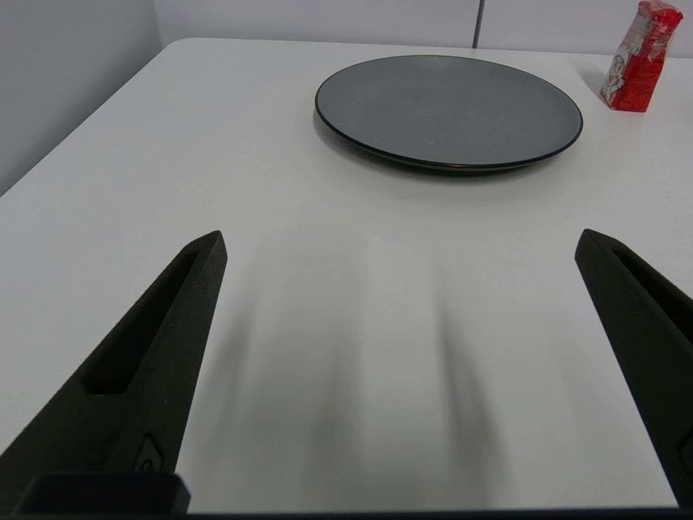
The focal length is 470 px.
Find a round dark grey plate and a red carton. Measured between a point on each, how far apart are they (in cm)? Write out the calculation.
Round dark grey plate: at (447, 113), depth: about 41.9 cm
Red carton: at (636, 66), depth: about 42.4 cm
Gap in the image plane: about 18.1 cm
Depth gap = 42.4 - 41.9 = 0.5 cm
Distance = sqrt(gap in the image plane^2 + depth gap^2) = sqrt(18.1^2 + 0.5^2) = 18.1 cm
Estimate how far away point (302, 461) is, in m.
0.181
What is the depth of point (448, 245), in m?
0.284
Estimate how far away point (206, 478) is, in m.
0.174
